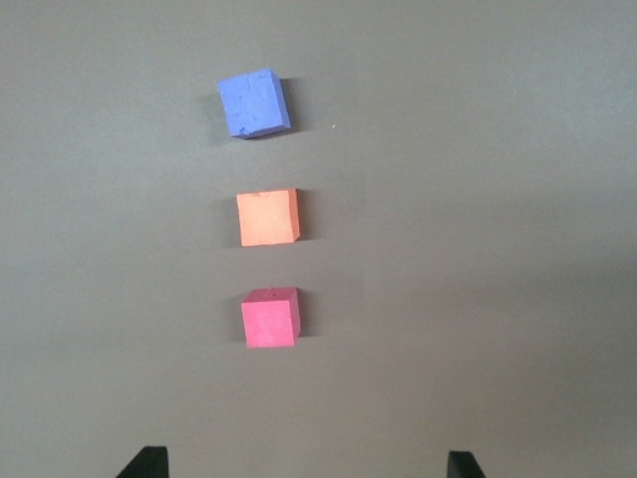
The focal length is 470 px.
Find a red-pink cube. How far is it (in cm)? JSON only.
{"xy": [270, 318], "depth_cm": 57.8}
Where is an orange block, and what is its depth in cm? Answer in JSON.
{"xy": [267, 216], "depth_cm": 54.1}
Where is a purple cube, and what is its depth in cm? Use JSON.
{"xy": [255, 103], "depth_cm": 51.1}
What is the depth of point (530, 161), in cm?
56.6
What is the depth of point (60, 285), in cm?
64.1
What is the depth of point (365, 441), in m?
0.68
